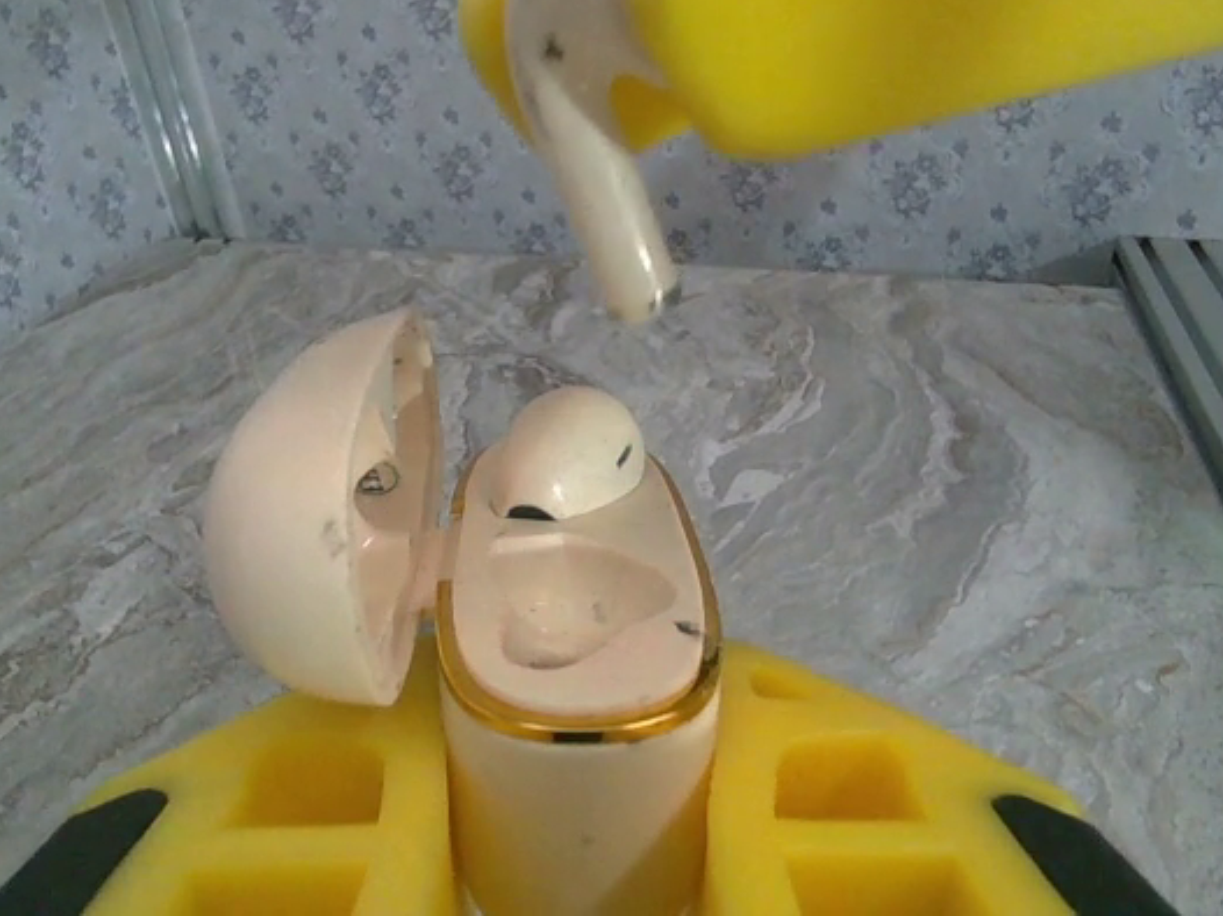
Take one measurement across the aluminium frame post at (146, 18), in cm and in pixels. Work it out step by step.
Physical size ≈ 5.7 cm
Edges: (110, 29), (181, 8)
Size in the image = √((181 - 110)² + (29 - 8)²) = 74 px
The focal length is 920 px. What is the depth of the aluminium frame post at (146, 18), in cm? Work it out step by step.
Distance from the camera = focal length × physical size / size in the image = 920 × 5.7 / 74 = 70.9 cm
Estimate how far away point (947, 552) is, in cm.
38.7
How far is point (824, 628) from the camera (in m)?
0.356
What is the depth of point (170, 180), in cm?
78.3
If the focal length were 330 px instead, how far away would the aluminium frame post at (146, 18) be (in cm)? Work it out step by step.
Distance from the camera = focal length × physical size / size in the image = 330 × 5.7 / 74 = 25.4 cm
